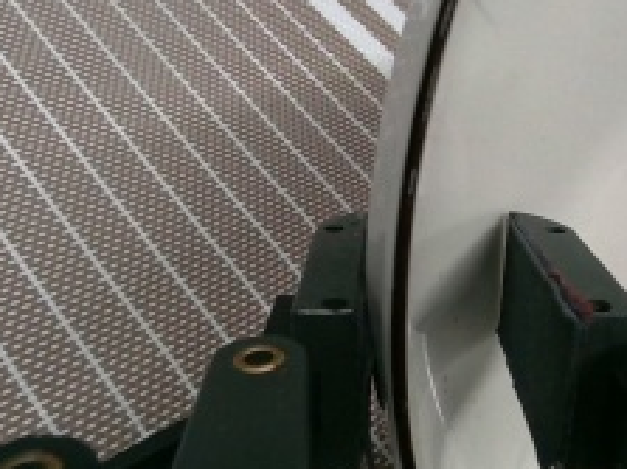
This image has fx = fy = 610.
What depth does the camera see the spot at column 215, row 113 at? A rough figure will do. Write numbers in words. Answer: eighteen centimetres
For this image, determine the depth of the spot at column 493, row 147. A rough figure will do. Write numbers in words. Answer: nine centimetres
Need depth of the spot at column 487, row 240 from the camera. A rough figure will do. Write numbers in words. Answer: ten centimetres
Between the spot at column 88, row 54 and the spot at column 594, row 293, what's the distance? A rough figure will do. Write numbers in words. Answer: sixteen centimetres
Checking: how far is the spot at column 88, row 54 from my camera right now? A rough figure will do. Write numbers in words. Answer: eighteen centimetres
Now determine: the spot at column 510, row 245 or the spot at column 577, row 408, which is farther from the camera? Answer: the spot at column 510, row 245
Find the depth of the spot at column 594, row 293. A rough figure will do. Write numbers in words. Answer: seven centimetres
